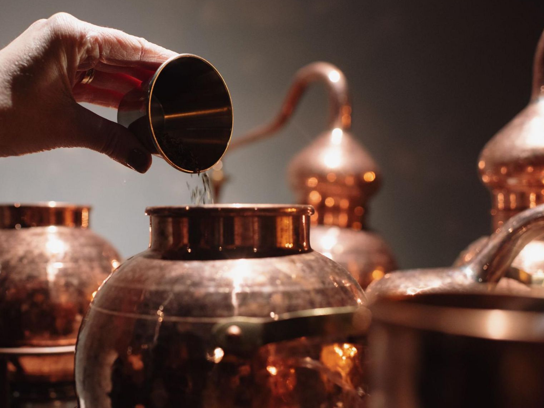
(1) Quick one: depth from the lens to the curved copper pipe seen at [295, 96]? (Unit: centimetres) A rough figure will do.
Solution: approx. 116 cm
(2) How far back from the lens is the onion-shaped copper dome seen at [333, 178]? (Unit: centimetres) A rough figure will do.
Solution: approx. 101 cm
